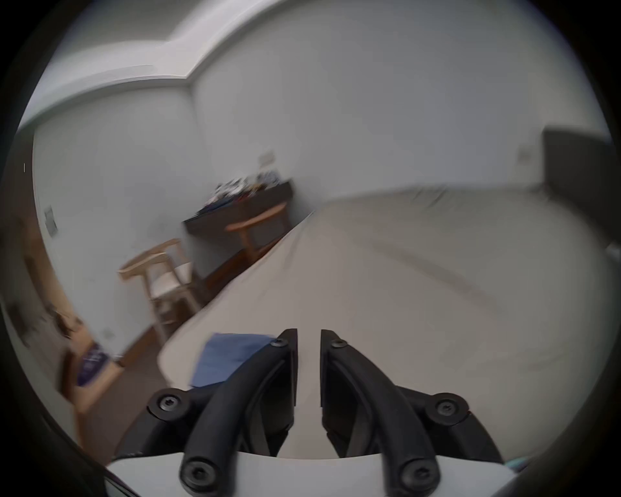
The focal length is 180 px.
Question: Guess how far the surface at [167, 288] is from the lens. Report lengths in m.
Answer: 0.90 m

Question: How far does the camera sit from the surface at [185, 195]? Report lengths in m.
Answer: 1.57 m

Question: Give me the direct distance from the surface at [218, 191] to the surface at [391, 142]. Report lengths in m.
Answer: 1.58 m

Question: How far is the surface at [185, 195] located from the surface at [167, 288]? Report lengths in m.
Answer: 1.11 m

